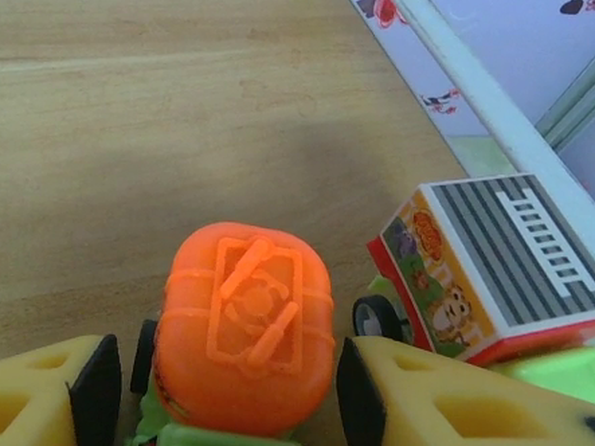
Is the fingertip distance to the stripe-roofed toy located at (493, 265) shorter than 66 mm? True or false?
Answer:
true
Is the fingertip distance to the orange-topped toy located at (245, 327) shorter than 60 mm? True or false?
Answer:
true
